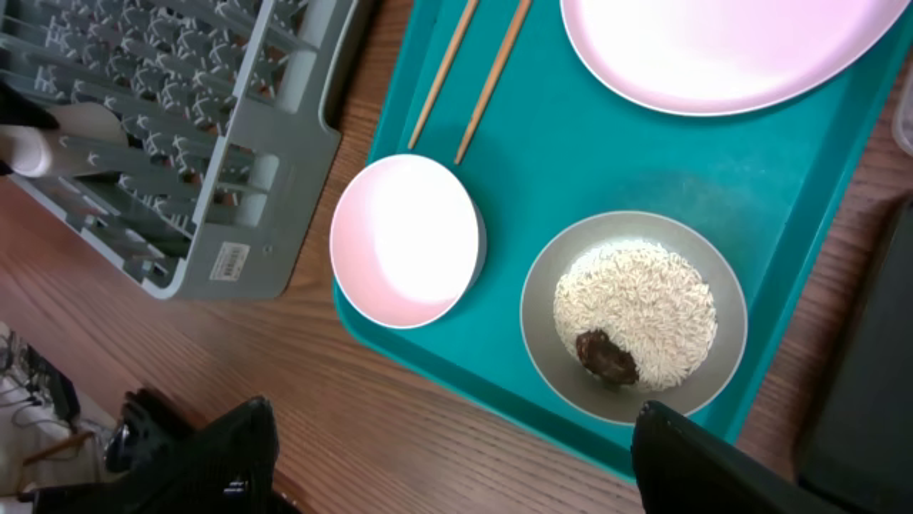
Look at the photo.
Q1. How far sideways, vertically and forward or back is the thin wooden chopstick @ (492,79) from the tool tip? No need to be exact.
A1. Right 28 mm, up 48 mm and forward 289 mm

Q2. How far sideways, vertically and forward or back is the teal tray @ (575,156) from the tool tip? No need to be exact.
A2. Right 82 mm, up 2 mm and forward 243 mm

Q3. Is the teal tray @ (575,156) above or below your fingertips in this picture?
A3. Above

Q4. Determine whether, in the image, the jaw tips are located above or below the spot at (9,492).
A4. Above

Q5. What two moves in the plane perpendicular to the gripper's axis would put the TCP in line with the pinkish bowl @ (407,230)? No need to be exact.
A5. Left 37 mm and down 60 mm

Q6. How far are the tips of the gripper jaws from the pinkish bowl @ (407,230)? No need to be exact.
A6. Approximately 272 mm

